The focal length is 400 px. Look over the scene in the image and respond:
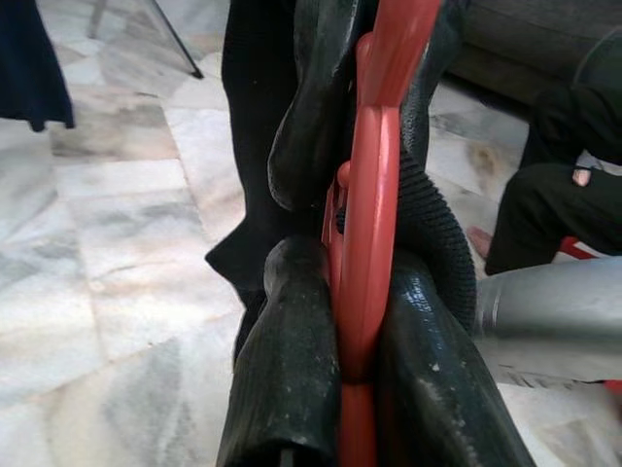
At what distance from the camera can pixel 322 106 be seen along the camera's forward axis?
0.278ft

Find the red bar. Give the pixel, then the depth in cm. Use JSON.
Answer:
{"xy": [375, 243], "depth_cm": 6.1}

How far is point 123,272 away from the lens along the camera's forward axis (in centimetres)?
88.9

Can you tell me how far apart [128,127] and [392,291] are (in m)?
1.25

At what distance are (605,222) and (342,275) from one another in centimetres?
69.7

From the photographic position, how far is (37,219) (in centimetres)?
92.9

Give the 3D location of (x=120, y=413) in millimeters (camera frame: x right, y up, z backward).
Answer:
(-367, -333, -734)

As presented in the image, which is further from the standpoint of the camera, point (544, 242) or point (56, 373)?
point (56, 373)

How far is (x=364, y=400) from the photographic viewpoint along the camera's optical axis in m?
0.06

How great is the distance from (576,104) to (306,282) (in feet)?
3.17

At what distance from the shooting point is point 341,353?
6.4 cm

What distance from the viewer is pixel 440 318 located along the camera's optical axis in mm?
61

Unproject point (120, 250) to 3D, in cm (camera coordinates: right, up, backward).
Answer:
(-45.9, -3.8, -91.9)

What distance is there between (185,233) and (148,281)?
14.7 cm

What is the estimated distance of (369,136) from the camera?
6.1cm

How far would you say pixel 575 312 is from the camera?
0.29 meters

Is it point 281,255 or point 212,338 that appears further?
point 212,338

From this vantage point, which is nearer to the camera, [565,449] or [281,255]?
[281,255]
